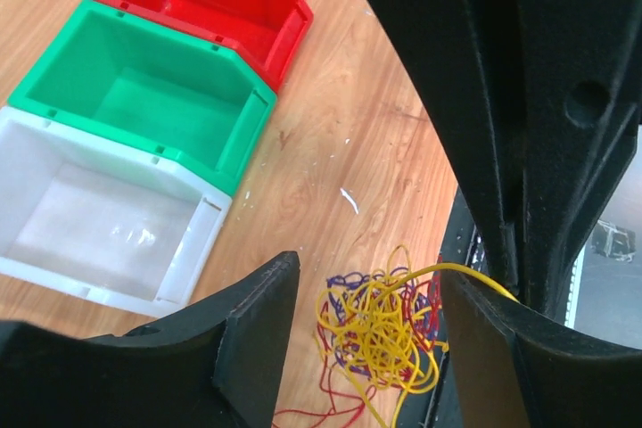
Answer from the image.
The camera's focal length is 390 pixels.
Prompt: For the organizer at (139, 84) to come late in a sideways sweep across the picture, which side should the sweep start on, left or right?
Response: right

Prompt: If the white bin at (104, 218) were slid sideways to the farther side edge of the photo, which edge would it reach, right or left?
Response: right

Prompt: If you stood in front of the camera, facing it, which way, right or left, would you turn your head to look straight at the organizer at (139, 84)?
Response: right

